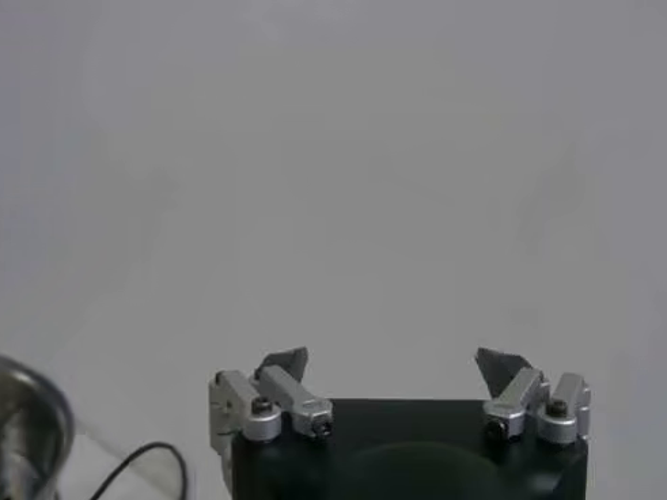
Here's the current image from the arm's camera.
- the point at [46, 159] depth estimate (cm): 71.8
- the point at [575, 385]-the point at [658, 394] closer to camera: point at [575, 385]
- the point at [329, 234] distance from viewpoint (cm): 46.1
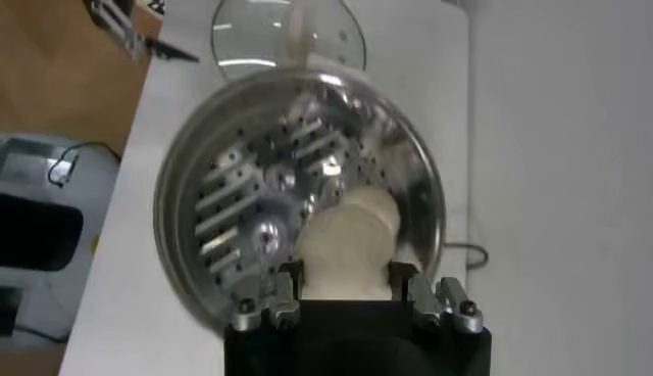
- the point at [117, 139] depth estimate (cm): 122.5
- the point at [629, 316]-the point at [476, 170] closer to camera: point at [629, 316]
- the point at [557, 175] distance from viewpoint (cm): 45.1
